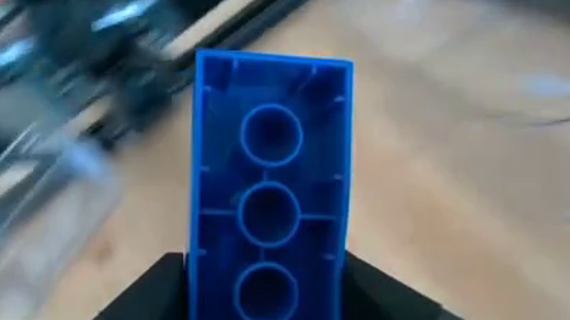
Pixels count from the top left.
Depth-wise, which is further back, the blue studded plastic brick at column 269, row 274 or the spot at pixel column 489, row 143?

the spot at pixel column 489, row 143

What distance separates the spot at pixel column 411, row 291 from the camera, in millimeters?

85mm

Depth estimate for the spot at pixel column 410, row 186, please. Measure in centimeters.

40.1cm

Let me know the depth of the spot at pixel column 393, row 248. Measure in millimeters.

367mm

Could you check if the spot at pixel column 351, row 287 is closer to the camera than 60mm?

no

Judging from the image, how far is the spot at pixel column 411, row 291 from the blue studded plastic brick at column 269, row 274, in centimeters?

2.7cm

